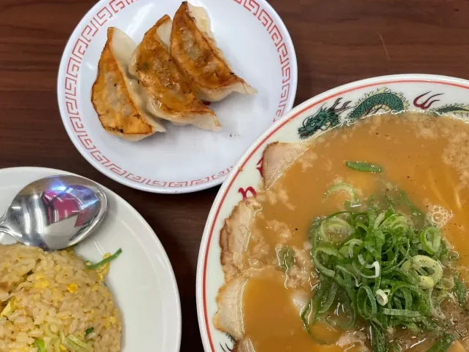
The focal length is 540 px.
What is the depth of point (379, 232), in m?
0.26
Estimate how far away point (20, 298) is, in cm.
29.5
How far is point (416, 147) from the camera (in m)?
0.28
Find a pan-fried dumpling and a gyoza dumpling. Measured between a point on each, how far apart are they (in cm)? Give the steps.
Pan-fried dumpling: pixel (119, 92), depth ≈ 33.6 cm
Gyoza dumpling: pixel (168, 82), depth ≈ 34.0 cm
Offset in the image plane ≈ 3.0 cm
Depth offset = 34.0 - 33.6 = 0.4 cm
Straight-line distance = √(offset in the image plane² + depth offset²) = √(3.0² + 0.4²) = 3.0 cm
